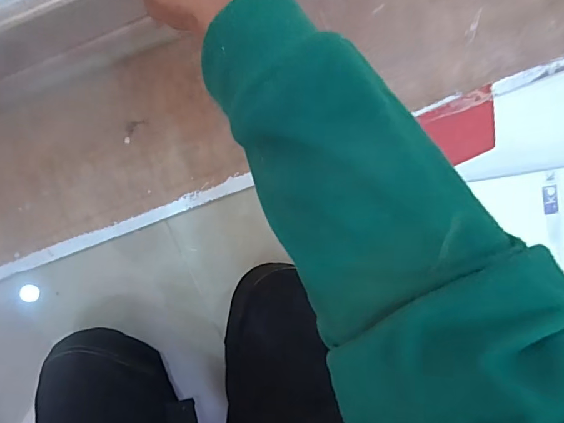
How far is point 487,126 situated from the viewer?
2.001 ft

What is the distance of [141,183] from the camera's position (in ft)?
1.838

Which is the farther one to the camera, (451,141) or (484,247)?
(451,141)

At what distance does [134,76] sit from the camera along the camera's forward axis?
534mm

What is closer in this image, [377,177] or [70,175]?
[377,177]

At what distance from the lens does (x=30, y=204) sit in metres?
0.542

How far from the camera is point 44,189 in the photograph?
534mm

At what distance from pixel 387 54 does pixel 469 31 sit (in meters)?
0.103

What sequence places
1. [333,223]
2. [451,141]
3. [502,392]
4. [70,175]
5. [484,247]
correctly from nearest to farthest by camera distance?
[502,392] < [484,247] < [333,223] < [70,175] < [451,141]

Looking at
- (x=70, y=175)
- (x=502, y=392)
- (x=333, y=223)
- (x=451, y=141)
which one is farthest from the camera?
(x=451, y=141)

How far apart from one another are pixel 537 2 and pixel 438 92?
155mm

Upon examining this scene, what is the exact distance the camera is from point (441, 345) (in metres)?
0.166

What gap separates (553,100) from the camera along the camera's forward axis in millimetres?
622

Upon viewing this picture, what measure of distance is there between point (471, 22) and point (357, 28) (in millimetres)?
140

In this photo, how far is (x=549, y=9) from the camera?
591mm

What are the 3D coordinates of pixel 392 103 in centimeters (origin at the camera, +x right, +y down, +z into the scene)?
(4.9, -5.0, 21.2)

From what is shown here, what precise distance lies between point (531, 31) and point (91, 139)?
0.568m

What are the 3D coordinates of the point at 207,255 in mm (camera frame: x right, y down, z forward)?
(-105, 60, 592)

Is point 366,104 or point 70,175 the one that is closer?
point 366,104

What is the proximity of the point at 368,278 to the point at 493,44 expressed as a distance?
51.0 cm

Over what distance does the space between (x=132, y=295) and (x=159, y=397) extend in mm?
167

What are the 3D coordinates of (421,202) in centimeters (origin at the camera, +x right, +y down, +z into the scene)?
(5.7, -0.4, 19.5)

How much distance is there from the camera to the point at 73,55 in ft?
1.635
